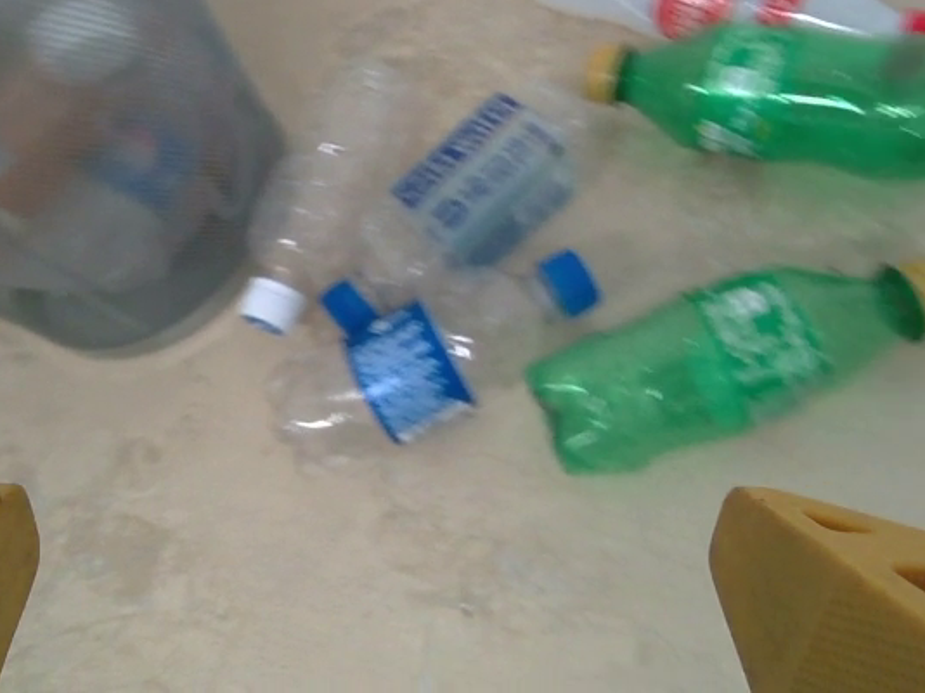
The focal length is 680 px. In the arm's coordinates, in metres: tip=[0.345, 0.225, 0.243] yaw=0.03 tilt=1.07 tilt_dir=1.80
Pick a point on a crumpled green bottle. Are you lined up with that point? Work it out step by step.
Crumpled green bottle: pixel (704, 373)
Going straight down, the gripper lands at: (571, 639)
Error right in the image ≈ 0.066 m
Error up in the image ≈ 0.079 m
Image right, in the arm's axes = (cos(yaw), sin(yaw)) = (cos(0.03), sin(0.03)) = (1.000, 0.030)
Image up, in the arm's axes = (-sin(yaw), cos(yaw)) = (-0.030, 1.000)
Move = error right × image right + error up × image up = 0.066 × (1.000, 0.030) + 0.079 × (-0.030, 1.000) = (0.064, 0.081) m
New position = tip + move = (0.345, 0.225) + (0.064, 0.081) = (0.409, 0.306) m
Distance to move = √(0.064² + 0.081²) = 0.103 m
Lined up (within 0.02 m)? 0.103 ≥ 0.02, so no
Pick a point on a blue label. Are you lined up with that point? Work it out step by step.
Blue label: pixel (399, 373)
Going straight down, the gripper lands at: (571, 639)
Error right in the image ≈ -0.050 m
Error up in the image ≈ 0.098 m
Image right, in the arm's axes = (cos(yaw), sin(yaw)) = (cos(0.03), sin(0.03)) = (1.000, 0.030)
Image up, in the arm's axes = (-sin(yaw), cos(yaw)) = (-0.030, 1.000)
Move = error right × image right + error up × image up = -0.050 × (1.000, 0.030) + 0.098 × (-0.030, 1.000) = (-0.053, 0.097) m
New position = tip + move = (0.345, 0.225) + (-0.053, 0.097) = (0.292, 0.322) m
Distance to move = √((-0.053)² + 0.097²) = 0.111 m
Lined up (within 0.02 m)? 0.111 ≥ 0.02, so no
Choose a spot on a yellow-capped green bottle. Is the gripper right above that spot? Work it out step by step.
Yellow-capped green bottle: pixel (790, 87)
Going straight down, the gripper lands at: (571, 639)
Error right in the image ≈ 0.131 m
Error up in the image ≈ 0.202 m
Image right, in the arm's axes = (cos(yaw), sin(yaw)) = (cos(0.03), sin(0.03)) = (1.000, 0.030)
Image up, in the arm's axes = (-sin(yaw), cos(yaw)) = (-0.030, 1.000)
Move = error right × image right + error up × image up = 0.131 × (1.000, 0.030) + 0.202 × (-0.030, 1.000) = (0.125, 0.206) m
New position = tip + move = (0.345, 0.225) + (0.125, 0.206) = (0.470, 0.431) m
Distance to move = √(0.125² + 0.206²) = 0.241 m
Lined up (within 0.02 m)? 0.241 ≥ 0.02, so no
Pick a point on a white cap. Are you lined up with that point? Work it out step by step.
White cap: pixel (272, 305)
Going straight down, the gripper lands at: (571, 639)
Error right in the image ≈ -0.122 m
Error up in the image ≈ 0.152 m
Image right, in the arm's axes = (cos(yaw), sin(yaw)) = (cos(0.03), sin(0.03)) = (1.000, 0.030)
Image up, in the arm's axes = (-sin(yaw), cos(yaw)) = (-0.030, 1.000)
Move = error right × image right + error up × image up = -0.122 × (1.000, 0.030) + 0.152 × (-0.030, 1.000) = (-0.127, 0.148) m
New position = tip + move = (0.345, 0.225) + (-0.127, 0.148) = (0.218, 0.373) m
Distance to move = √((-0.127)² + 0.148²) = 0.195 m
Lined up (within 0.02 m)? 0.195 ≥ 0.02, so no
